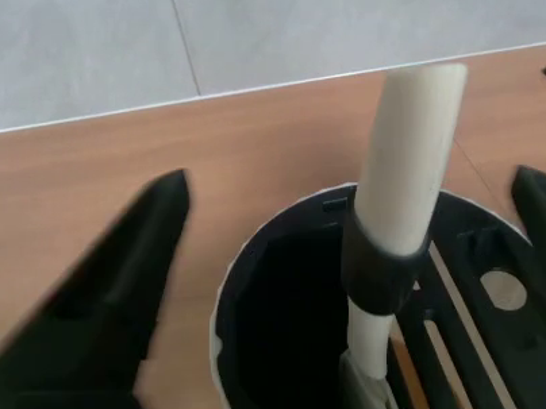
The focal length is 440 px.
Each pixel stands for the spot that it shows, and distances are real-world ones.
(1) Measure the straight-line distance from pixel (283, 3) to pixel (295, 231).
Solution: Roughly 49.6 cm.
(2) distance from pixel (473, 45) to pixel (25, 189)?
Solution: Roughly 69.1 cm.
(3) What distance is there between pixel (27, 189) and pixel (111, 141)?
Solution: Roughly 11.6 cm.
(4) camera to pixel (473, 45) distance pls
Solution: Roughly 70.2 cm.
